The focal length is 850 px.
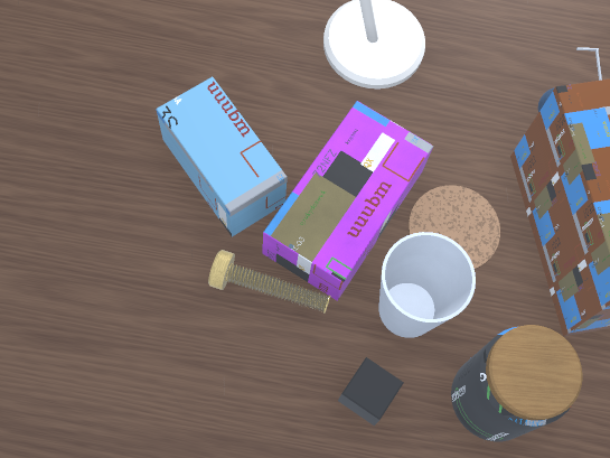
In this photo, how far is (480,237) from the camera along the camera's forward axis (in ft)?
2.92

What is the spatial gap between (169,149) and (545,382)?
0.45 metres

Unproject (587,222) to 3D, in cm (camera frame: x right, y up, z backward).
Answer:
(25.3, 0.6, -76.6)

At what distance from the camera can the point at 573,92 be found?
78.6 cm

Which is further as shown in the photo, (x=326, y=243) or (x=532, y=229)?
(x=532, y=229)

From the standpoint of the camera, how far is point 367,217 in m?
0.82

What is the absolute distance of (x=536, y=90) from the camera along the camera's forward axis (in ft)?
3.15

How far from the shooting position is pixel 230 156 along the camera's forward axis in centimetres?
83.3

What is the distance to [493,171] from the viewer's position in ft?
3.02

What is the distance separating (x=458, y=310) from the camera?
748 mm

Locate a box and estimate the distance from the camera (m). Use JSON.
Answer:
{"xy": [592, 207], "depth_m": 0.751}

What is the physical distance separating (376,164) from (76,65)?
353 millimetres

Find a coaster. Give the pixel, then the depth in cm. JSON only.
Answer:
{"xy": [459, 220], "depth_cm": 89.5}

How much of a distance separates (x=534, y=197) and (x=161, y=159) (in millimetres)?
390

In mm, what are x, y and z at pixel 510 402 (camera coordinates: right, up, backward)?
(168, -141, -694)

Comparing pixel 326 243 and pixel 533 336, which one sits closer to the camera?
pixel 533 336

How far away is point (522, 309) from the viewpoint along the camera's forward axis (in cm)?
86.8

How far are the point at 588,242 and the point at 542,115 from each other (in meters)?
0.14

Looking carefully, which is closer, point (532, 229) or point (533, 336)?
point (533, 336)
